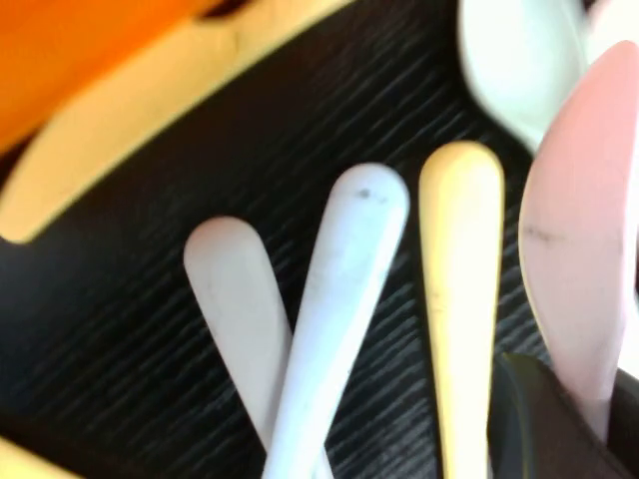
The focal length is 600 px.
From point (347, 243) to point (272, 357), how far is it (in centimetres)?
3.9

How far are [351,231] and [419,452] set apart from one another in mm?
74

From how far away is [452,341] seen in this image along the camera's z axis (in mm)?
182

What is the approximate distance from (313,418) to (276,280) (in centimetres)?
4.0

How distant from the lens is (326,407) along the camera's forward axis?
173mm

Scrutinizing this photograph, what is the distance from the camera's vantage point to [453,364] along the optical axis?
0.597ft

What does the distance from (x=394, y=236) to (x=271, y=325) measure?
0.04 meters

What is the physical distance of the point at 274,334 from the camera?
171mm

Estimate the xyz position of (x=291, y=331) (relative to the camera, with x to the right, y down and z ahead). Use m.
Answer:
(-0.007, 0.024, 0.172)

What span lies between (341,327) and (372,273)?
1.7 centimetres

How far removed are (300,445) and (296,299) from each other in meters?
0.04

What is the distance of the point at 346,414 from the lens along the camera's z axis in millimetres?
184

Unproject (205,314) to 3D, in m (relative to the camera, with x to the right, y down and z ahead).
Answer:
(-0.032, 0.019, 0.173)

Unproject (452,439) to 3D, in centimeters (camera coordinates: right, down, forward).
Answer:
(4.2, 5.9, 18.4)

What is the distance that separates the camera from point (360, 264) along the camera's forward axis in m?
0.17

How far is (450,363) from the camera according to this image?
18.2 centimetres

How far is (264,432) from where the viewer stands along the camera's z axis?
0.576 ft

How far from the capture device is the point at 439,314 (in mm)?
181
